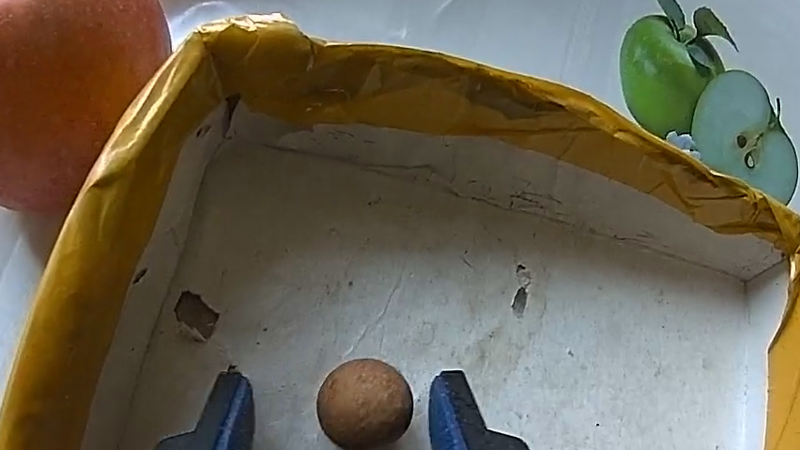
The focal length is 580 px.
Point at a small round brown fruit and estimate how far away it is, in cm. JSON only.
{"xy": [365, 404], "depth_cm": 12.0}
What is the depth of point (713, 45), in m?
0.18
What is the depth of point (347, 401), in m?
0.12
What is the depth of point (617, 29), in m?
0.18
